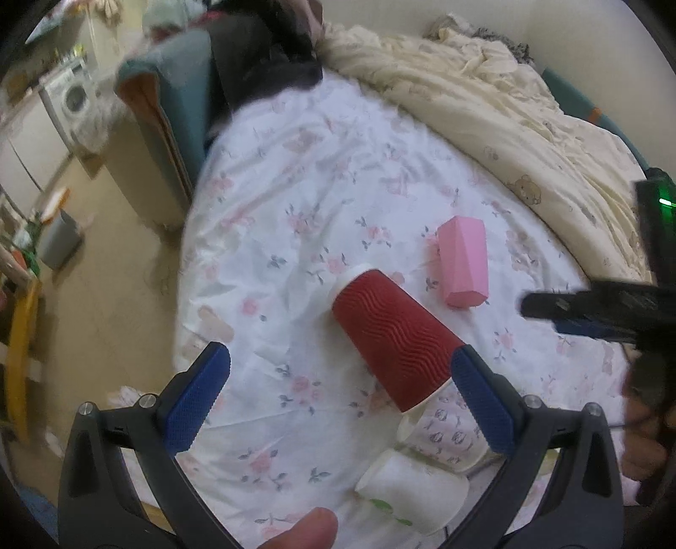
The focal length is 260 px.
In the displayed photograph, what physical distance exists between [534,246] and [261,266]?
41.1 centimetres

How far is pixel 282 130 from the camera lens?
38.2 centimetres

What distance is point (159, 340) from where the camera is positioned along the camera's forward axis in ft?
2.156

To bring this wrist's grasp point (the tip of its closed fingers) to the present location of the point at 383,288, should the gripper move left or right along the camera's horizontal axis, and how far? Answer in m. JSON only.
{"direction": "right", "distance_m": 0.038}

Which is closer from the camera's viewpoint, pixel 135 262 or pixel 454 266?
pixel 454 266

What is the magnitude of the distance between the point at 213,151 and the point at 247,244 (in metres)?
0.191

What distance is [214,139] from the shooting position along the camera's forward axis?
0.351 m

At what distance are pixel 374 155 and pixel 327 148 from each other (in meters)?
0.075

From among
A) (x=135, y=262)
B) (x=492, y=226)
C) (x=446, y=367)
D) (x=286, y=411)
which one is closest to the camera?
(x=446, y=367)

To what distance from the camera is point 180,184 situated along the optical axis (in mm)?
330

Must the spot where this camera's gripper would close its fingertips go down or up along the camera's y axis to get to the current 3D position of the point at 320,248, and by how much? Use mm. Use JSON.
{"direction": "up", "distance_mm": 61}

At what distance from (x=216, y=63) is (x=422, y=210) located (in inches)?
16.30

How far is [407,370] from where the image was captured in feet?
0.603

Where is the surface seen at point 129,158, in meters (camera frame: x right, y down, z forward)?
(-0.525, -0.280, 0.445)

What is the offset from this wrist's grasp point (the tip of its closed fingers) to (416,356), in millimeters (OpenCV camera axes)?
(59, 31, 55)

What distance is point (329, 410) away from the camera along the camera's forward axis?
221 mm

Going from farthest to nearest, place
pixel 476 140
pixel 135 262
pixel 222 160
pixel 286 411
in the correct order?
pixel 135 262
pixel 476 140
pixel 222 160
pixel 286 411

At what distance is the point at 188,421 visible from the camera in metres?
0.066

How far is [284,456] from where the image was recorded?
0.627 ft

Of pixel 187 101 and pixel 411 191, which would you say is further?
pixel 411 191

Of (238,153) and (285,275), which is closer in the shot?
(285,275)

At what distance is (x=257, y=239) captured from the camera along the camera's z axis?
0.947 ft

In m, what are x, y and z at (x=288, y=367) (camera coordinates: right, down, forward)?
(-0.048, 0.091, 0.231)

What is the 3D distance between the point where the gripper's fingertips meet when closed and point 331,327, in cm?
12.9

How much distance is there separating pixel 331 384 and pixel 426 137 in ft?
1.514

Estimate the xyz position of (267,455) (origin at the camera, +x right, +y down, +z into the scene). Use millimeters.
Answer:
(-66, 169, 187)

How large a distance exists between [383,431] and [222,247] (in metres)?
0.259
